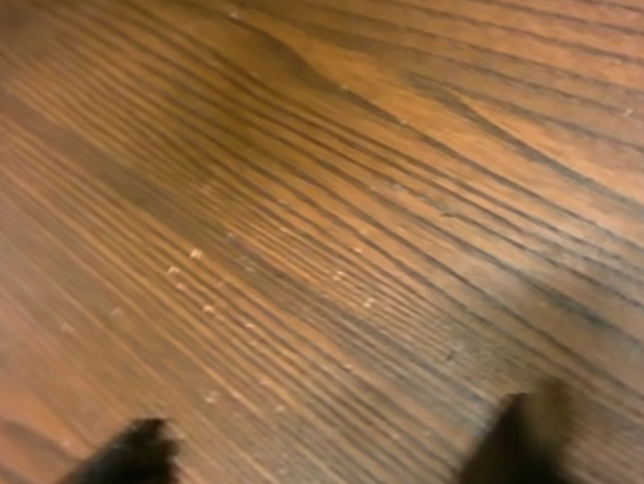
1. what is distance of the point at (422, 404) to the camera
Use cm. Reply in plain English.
The distance between the lens and the point at (422, 404) is 15.5 cm.
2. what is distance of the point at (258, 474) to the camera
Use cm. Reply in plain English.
The distance between the lens and the point at (258, 474) is 17.0 cm.
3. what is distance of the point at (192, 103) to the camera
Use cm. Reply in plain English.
The distance between the lens and the point at (192, 103) is 20.4 cm.
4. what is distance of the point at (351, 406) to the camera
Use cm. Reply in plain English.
The distance between the lens and the point at (351, 406) is 16.3 cm.
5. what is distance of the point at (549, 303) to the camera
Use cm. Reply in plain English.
The distance between the lens and the point at (549, 303) is 14.6 cm.
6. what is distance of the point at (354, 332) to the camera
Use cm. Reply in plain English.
The distance between the lens and the point at (354, 332) is 16.6 cm.
